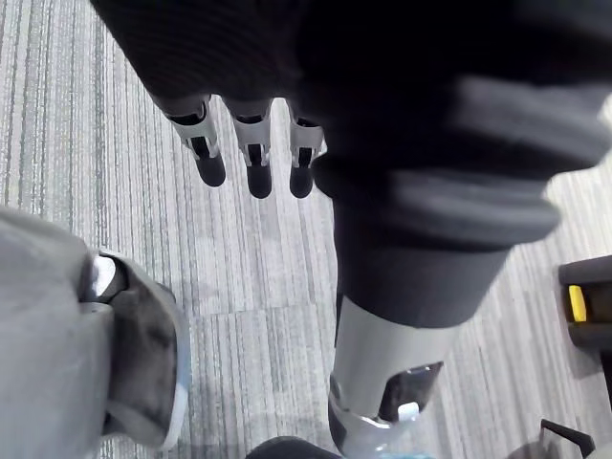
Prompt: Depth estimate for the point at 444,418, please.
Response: ~57 centimetres

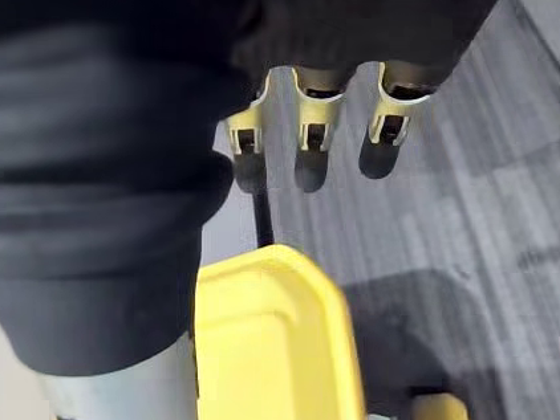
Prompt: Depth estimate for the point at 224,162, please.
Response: ~6 centimetres

